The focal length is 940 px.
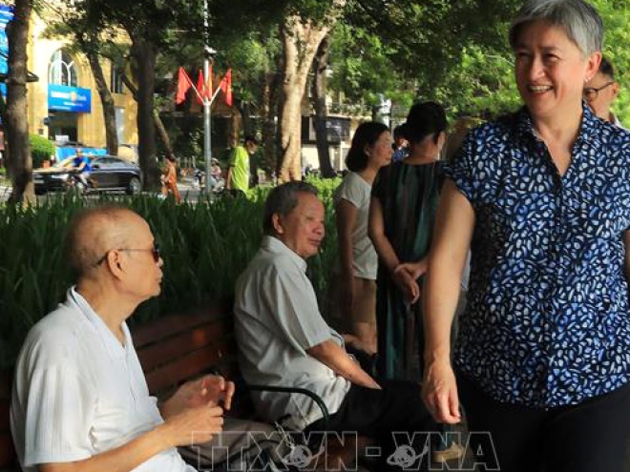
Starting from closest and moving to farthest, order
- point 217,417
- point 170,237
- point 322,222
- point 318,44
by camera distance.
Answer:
point 217,417 → point 322,222 → point 170,237 → point 318,44

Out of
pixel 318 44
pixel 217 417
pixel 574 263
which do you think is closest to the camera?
pixel 574 263

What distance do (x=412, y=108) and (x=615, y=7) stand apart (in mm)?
8847

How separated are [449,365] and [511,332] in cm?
17

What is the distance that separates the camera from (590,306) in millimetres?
2289

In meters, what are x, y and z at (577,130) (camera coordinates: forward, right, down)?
(2.38, 0.67, -0.27)

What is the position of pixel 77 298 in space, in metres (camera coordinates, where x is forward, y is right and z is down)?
(2.56, -0.64, 0.17)

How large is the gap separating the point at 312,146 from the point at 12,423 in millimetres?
58995

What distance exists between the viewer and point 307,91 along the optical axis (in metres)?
40.3

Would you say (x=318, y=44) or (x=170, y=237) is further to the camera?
(x=318, y=44)

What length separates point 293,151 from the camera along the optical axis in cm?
1583

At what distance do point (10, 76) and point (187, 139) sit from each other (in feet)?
129

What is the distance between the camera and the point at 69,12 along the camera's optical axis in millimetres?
19507

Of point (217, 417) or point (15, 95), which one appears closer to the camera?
point (217, 417)

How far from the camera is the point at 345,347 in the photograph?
4295mm

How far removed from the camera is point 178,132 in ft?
164

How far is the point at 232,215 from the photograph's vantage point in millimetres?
6429

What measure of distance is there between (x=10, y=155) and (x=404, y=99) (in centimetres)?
1937

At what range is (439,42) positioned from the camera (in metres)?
12.1

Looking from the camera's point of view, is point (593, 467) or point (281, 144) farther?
point (281, 144)

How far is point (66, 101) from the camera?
5082 centimetres

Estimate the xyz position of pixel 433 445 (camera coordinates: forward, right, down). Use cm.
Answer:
(477, 60, 107)

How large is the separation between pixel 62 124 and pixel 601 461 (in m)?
53.4
